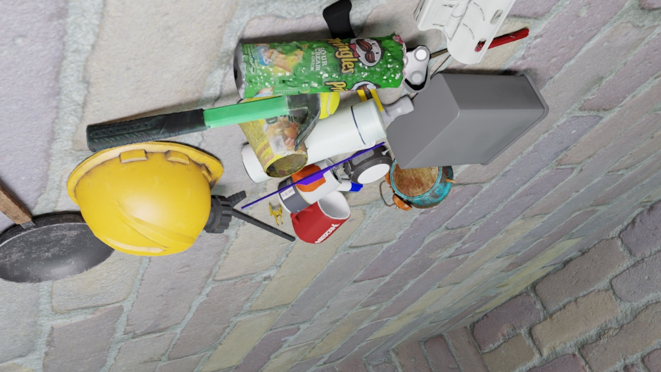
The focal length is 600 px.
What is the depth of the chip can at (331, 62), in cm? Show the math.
Edges: (234, 72), (404, 61)
Actual size across the view: about 22.5 cm
Size in the image = sqrt((404 - 234)^2 + (72 - 61)^2) = 170 px
Depth = focal length * actual size / size in the image = 600 * 22.5 / 170 = 79.4 cm
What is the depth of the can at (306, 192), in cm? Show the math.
Edges: (279, 201), (335, 169)
Actual size across the view: about 12.1 cm
Size in the image = sqrt((335 - 279)^2 + (201 - 169)^2) = 64 px
Depth = focal length * actual size / size in the image = 600 * 12.1 / 64 = 113.4 cm
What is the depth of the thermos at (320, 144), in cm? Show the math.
Edges: (244, 169), (381, 117)
Actual size across the view: about 23.4 cm
Size in the image = sqrt((381 - 244)^2 + (169 - 117)^2) = 147 px
Depth = focal length * actual size / size in the image = 600 * 23.4 / 147 = 95.5 cm
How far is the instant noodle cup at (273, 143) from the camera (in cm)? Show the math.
Edges: (269, 118), (280, 178)
Actual size across the view: about 9.0 cm
Size in the image = sqrt((280 - 269)^2 + (178 - 118)^2) = 61 px
Depth = focal length * actual size / size in the image = 600 * 9.0 / 61 = 88.5 cm
